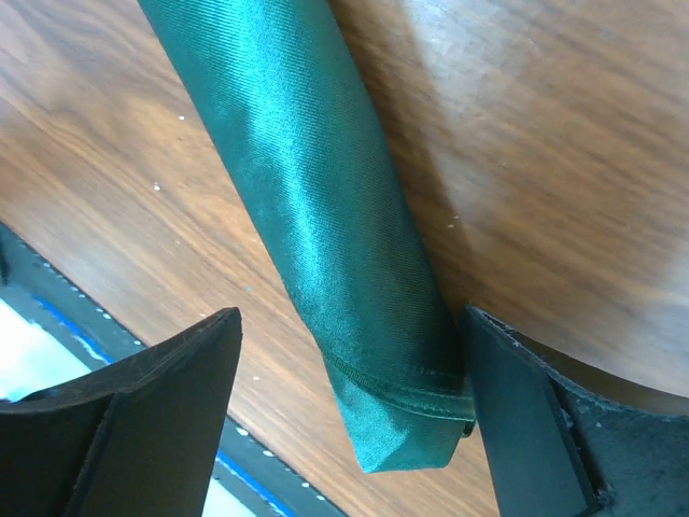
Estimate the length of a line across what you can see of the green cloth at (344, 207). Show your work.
Physical size: about 4.2 cm
Edges: (266, 245), (397, 182)
Size in pixels = sqrt((397 - 266)^2 + (245 - 182)^2) = 145 px
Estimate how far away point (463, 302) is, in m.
0.15
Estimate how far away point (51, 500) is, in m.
0.06
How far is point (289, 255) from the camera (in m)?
0.12
